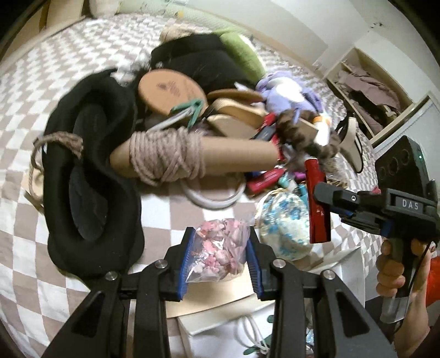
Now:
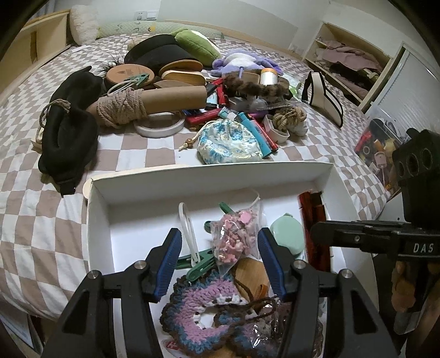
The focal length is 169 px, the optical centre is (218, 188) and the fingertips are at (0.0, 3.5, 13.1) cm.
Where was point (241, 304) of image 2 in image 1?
out of view
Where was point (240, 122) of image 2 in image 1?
[300, 198]
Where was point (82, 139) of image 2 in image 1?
[123, 232]
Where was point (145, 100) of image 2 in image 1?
[209, 159]
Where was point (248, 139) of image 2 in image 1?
[305, 221]
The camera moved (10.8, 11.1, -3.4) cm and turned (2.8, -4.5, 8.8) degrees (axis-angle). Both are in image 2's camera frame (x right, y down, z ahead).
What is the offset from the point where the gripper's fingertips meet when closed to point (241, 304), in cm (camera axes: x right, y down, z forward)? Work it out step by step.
In image 1: out of view, so can't triangulate
Depth ≈ 11.8 cm
Right of the camera ≈ 2.0 cm
Down from the camera ≈ 9.9 cm
Offset = (right, down, depth) − fingertips = (2.0, 9.9, 11.8) − (0.0, 3.5, 13.1) = (2.0, 6.4, -1.3) cm
If I closed now, would that point be between the fingertips? no
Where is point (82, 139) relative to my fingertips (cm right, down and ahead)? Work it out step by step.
In image 1: (123, 232)
Lens distortion: too large to triangulate
Depth ≈ 15.3 cm
Right of the camera ≈ -17.0 cm
Down from the camera ≈ -6.2 cm
Offset = (right, down, depth) − fingertips = (-17.0, -6.2, 15.3) − (0.0, 3.5, 13.1) = (-17.0, -9.7, 2.2) cm
If I closed now, would that point be between the fingertips? no
